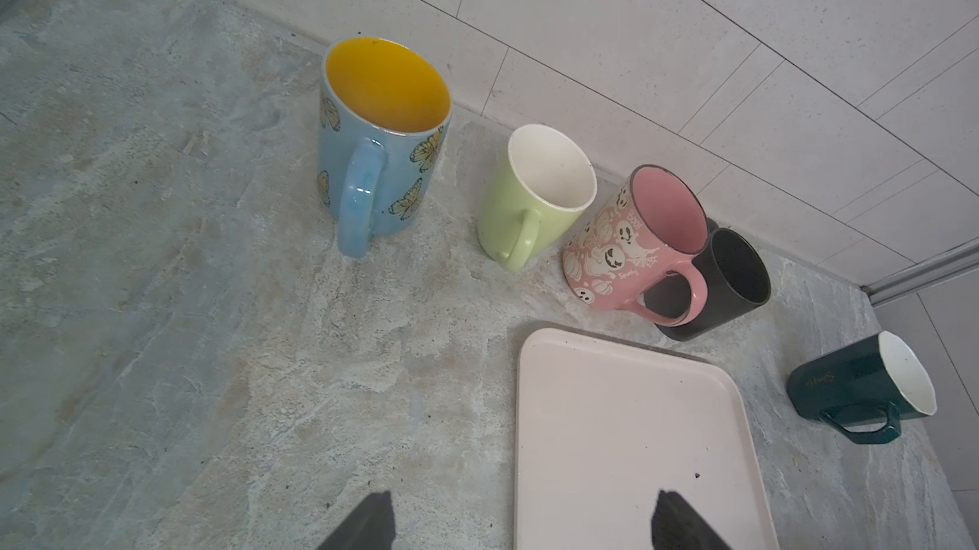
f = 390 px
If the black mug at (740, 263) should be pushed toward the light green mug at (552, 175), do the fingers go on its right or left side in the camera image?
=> Right
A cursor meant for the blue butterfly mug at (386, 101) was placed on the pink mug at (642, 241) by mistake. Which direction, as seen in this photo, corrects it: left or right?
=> Left
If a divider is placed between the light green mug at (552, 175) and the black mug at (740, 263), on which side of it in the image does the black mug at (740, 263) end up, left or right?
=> Right
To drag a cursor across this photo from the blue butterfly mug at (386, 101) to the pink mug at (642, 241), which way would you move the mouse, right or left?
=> Right
